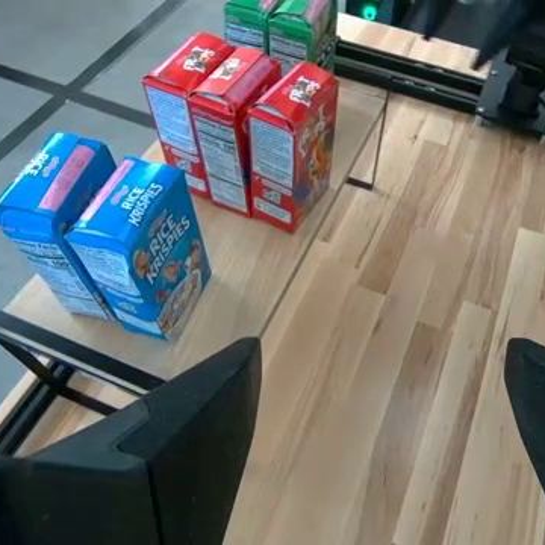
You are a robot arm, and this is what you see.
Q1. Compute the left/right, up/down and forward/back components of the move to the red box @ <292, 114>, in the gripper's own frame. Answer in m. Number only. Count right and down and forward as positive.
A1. [-0.049, -0.045, 0.272]

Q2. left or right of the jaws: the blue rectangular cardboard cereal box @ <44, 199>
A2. left

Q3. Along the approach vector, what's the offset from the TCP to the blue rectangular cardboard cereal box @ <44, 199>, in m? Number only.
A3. 0.195

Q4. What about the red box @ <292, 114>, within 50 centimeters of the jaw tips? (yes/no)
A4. Yes.

